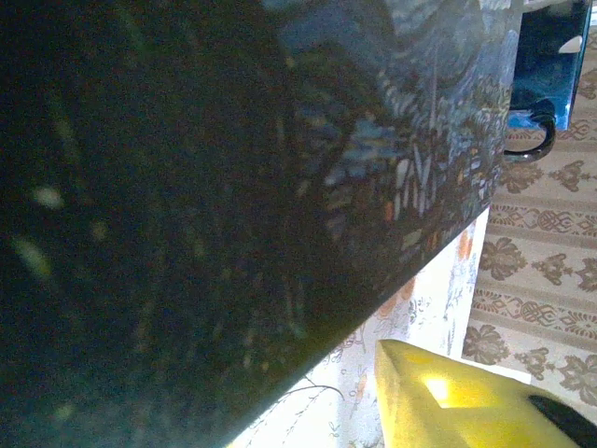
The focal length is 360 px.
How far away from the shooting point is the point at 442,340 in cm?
42.3

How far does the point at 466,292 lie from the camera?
1.625ft

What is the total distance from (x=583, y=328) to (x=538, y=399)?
578 millimetres

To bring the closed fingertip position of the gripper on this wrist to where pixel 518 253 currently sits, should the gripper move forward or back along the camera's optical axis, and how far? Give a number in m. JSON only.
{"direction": "forward", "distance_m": 0.468}

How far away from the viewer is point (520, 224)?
1.856 ft

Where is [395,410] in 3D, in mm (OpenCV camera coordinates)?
(19, 37, 72)

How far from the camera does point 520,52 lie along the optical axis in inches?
9.55

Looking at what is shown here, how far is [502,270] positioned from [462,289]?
14.9 cm

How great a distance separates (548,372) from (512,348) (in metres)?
0.052

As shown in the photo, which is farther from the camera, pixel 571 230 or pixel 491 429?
pixel 571 230

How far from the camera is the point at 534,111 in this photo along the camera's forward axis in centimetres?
25.3

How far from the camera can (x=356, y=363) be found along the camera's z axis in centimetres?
23.1

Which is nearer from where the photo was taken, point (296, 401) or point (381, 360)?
point (381, 360)

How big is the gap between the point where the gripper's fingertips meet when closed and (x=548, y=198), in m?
0.595

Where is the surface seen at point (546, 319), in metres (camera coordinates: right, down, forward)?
(0.359, 0.140, 0.528)

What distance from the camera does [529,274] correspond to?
0.548 m

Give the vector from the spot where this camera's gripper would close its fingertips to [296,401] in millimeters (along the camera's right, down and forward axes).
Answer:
(-5, 53, 85)

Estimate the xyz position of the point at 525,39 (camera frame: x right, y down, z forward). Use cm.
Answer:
(15.0, -12.4, 24.1)

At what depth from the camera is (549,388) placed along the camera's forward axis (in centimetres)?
51.4

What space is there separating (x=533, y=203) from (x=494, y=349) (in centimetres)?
23.4

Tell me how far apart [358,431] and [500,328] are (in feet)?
1.341

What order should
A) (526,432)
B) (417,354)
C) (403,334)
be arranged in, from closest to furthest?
(526,432)
(417,354)
(403,334)

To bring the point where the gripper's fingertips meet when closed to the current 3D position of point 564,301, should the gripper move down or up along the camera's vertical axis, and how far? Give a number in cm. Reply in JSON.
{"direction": "down", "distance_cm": 7.6}

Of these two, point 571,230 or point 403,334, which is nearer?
point 403,334

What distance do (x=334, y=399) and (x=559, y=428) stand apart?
6.97 inches

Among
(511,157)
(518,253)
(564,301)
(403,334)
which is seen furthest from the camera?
(518,253)

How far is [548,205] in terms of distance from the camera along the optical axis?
0.548 m
